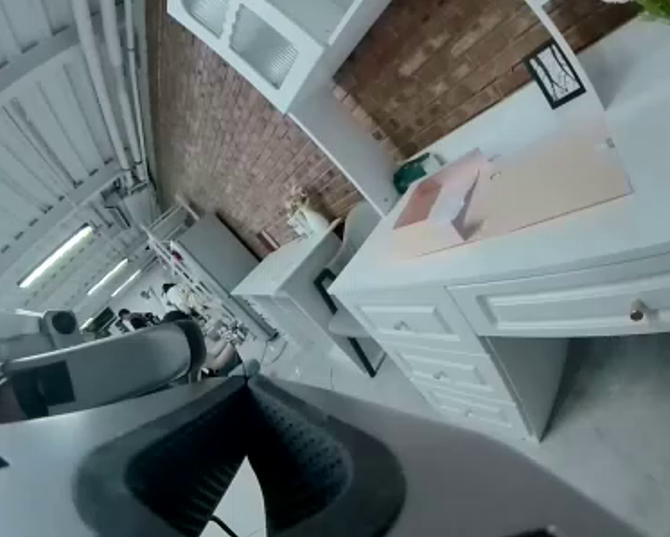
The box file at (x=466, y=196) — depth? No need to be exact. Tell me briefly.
The depth of the box file at (x=466, y=196) is 26 inches.
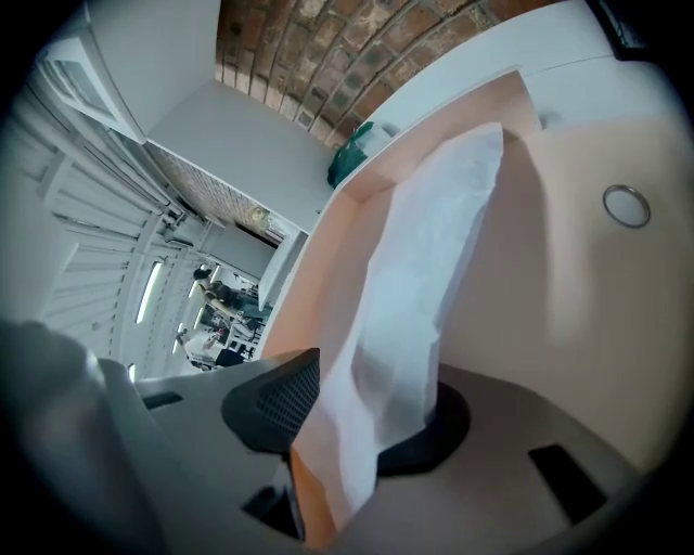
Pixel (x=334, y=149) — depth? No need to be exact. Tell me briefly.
The depth of pixel (x=334, y=149) is 18 inches.
